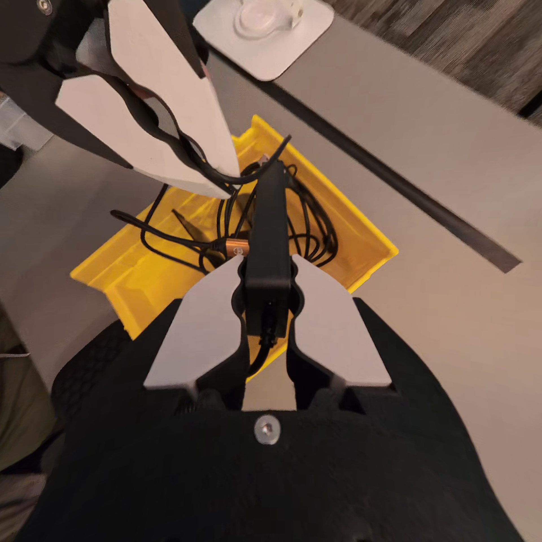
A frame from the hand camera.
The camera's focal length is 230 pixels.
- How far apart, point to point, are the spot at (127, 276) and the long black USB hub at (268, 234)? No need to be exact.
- 11 inches
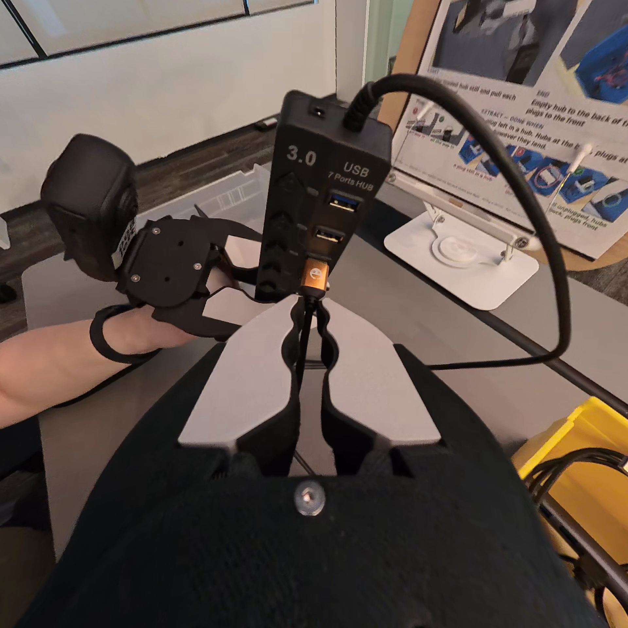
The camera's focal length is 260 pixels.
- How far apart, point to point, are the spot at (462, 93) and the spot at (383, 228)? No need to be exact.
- 10 inches
